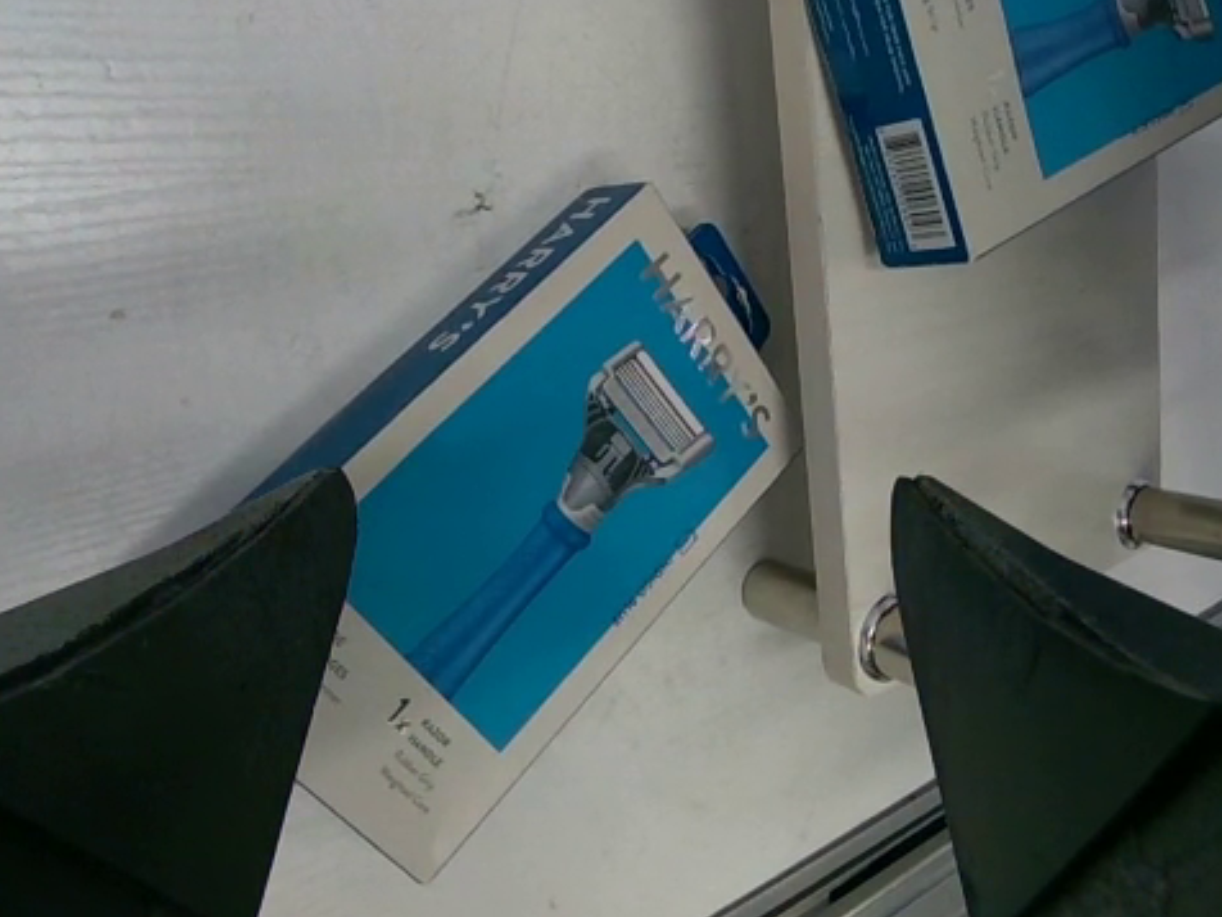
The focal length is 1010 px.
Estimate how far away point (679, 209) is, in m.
0.36
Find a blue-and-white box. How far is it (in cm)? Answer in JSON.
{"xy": [558, 453], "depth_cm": 29.9}
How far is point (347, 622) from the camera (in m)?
0.27
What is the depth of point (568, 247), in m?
0.30
